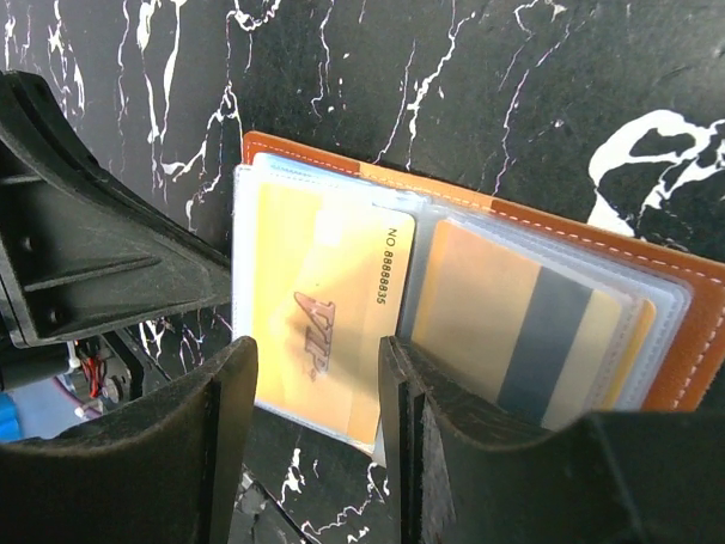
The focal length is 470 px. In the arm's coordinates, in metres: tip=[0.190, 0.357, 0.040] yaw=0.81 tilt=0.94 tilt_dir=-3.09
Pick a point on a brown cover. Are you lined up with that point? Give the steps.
Brown cover: pixel (694, 358)
Going straight down, the gripper lands at: (344, 334)
Offset right in the picture ~ 0.092 m
Offset up in the picture ~ 0.018 m (as if seen from straight overhead; perspective puts the point's pixel below the landing spot)
Picture right, in the arm's axes = (cos(yaw), sin(yaw)) = (cos(0.81), sin(0.81)) = (0.689, 0.724)
Picture up, in the arm's axes = (-sin(yaw), cos(yaw)) = (-0.724, 0.689)
Move = offset right * picture right + offset up * picture up = 0.092 * (0.689, 0.724) + 0.018 * (-0.724, 0.689) = (0.050, 0.079) m
Target = tip + move = (0.190, 0.357) + (0.050, 0.079) = (0.240, 0.436) m
Length of the move = sqrt(0.050**2 + 0.079**2) = 0.093 m
Lined up (within 0.02 m)? 0.093 >= 0.02, so no
